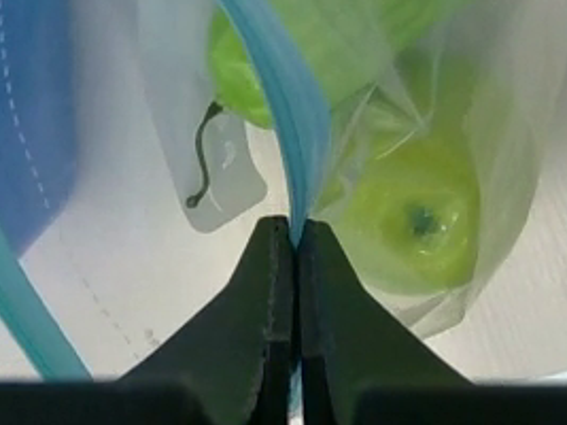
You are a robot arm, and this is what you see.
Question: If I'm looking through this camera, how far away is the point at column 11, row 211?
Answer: roughly 33.1 cm

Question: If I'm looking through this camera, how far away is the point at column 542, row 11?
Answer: roughly 29.3 cm

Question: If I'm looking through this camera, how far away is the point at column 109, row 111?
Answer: roughly 35.6 cm

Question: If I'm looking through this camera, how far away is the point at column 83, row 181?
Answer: roughly 37.1 cm

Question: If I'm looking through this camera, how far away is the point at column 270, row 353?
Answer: roughly 8.9 cm

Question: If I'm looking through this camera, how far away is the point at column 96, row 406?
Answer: roughly 3.5 cm

